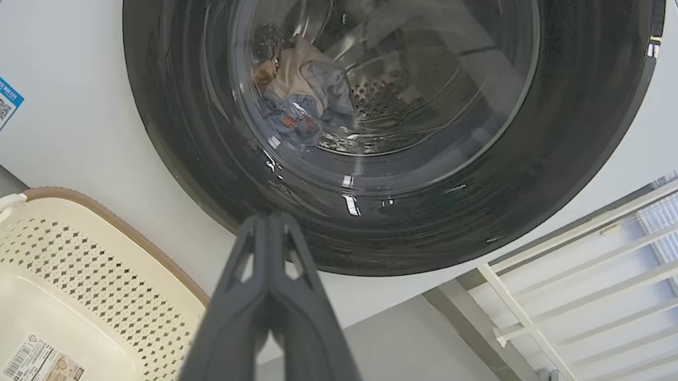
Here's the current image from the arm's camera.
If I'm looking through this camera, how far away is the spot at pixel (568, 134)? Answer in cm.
About 40.5 cm from the camera.
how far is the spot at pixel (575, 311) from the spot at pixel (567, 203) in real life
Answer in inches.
Close to 46.4 in.
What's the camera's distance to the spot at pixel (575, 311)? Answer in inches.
About 56.7 in from the camera.
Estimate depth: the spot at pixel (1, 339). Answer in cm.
It's about 39.2 cm away.
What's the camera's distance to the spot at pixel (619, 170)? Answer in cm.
45.9 cm.
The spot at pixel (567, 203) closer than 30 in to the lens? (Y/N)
Y
